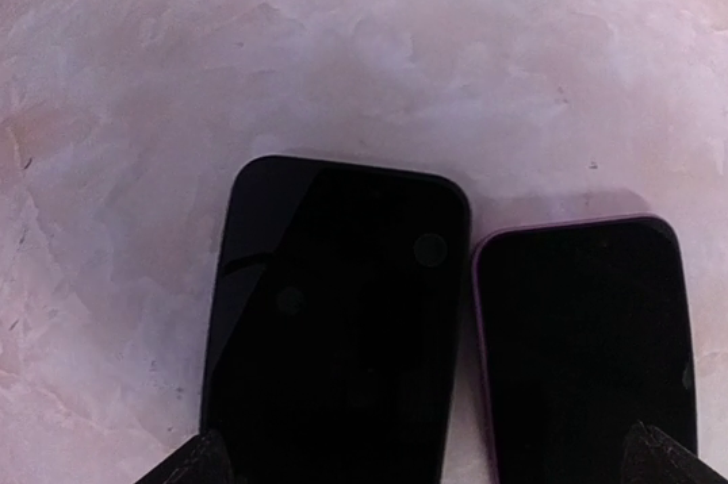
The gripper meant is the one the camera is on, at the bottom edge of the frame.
**Question:** How much reach is still needed along the approach axis to get level with the phone near column 583, row 321?
**Answer:** 1.8 inches

**Question:** Quick one: lateral offset from the jaws to the phone near column 583, row 321?
**Answer:** Right by 1.9 inches

